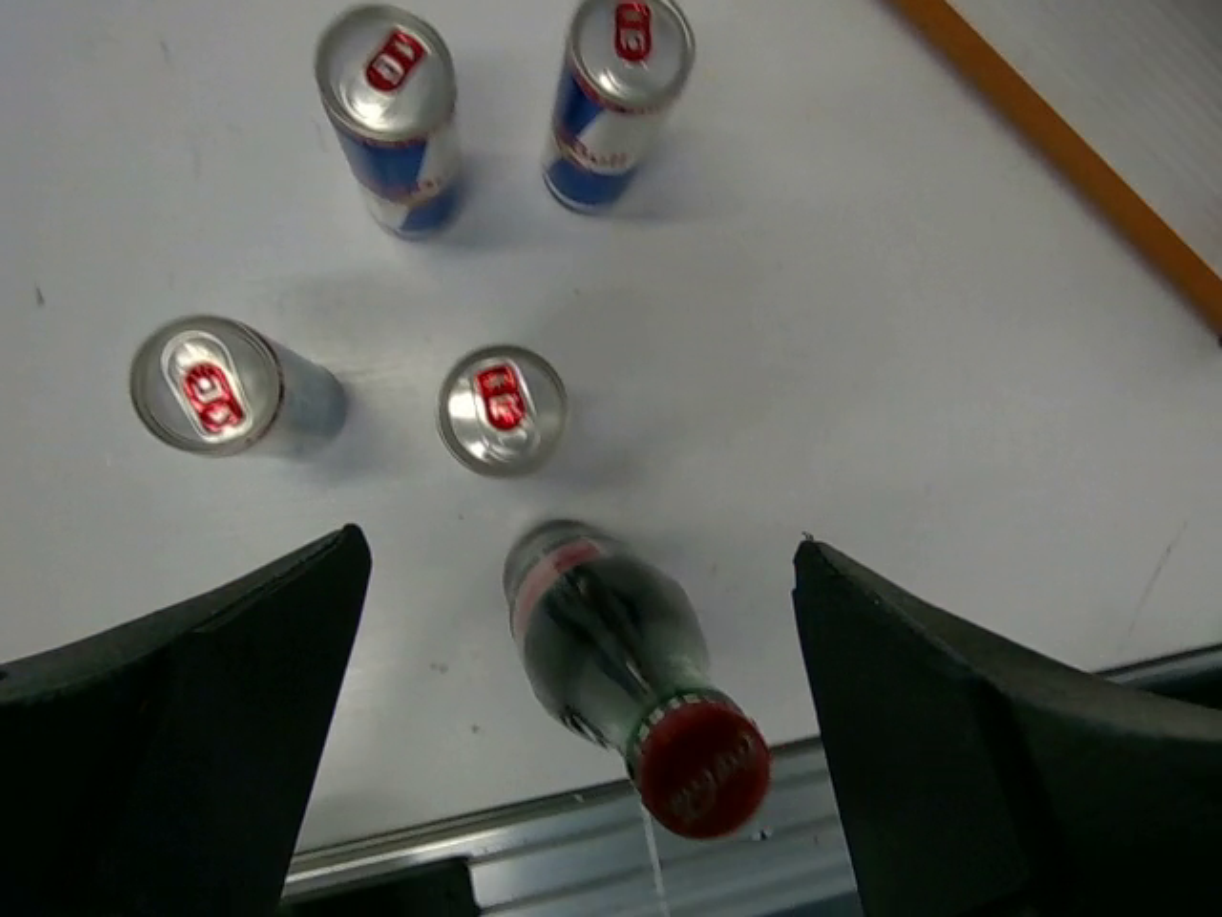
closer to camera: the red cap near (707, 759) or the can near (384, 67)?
red cap
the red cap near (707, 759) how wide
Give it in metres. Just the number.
0.026
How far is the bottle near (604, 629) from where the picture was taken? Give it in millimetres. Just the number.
210
